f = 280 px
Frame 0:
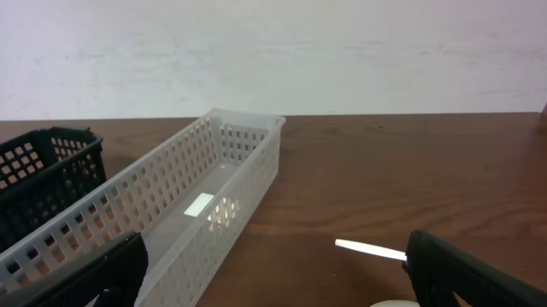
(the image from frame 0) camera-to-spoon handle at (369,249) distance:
30 centimetres.
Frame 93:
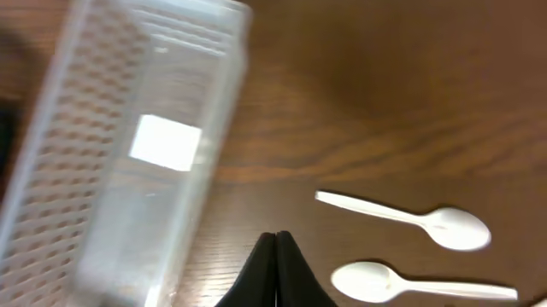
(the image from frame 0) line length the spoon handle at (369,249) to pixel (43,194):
36 centimetres.
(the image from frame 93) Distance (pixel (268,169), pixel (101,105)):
17 centimetres.
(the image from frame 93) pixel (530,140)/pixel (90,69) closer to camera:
Pixel (90,69).
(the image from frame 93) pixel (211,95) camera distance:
29 centimetres.
